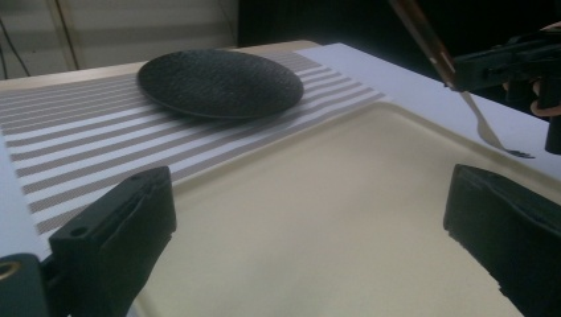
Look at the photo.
[request] So how far away from us is the fork at column 486, row 130 in this picture, in mm? Answer in a sentence.
[reply] I'd say 403 millimetres.
[request] Estimate depth: pixel column 85, row 157. In mm, please. Answer in a sentence.
[reply] That's 254 millimetres.
[request] How far is pixel column 270, row 178 from me, looking through this camera, in mm? Answer in a sentence.
[reply] Its depth is about 261 millimetres.
[request] Find the depth of pixel column 184, row 94. In mm, please. Tell me briefly.
[reply] Roughly 350 millimetres.
